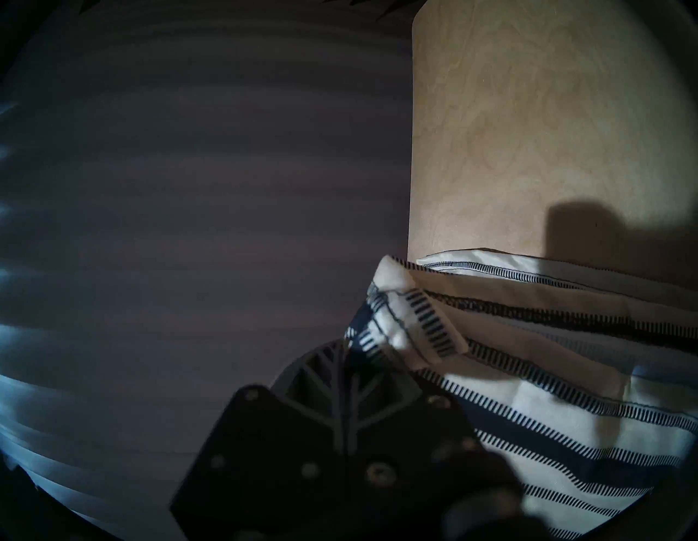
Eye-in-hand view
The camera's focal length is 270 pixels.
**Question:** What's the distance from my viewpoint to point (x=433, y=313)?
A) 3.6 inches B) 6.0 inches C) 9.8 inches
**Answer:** A

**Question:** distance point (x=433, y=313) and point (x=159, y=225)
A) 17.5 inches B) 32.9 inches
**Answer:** B

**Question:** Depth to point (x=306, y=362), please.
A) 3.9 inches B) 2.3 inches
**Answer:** A

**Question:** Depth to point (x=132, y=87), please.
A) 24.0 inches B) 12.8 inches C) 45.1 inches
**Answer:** A

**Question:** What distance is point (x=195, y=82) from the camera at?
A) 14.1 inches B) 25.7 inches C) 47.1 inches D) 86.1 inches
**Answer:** B

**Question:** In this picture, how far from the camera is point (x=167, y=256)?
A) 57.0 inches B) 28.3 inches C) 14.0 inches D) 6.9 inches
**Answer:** B

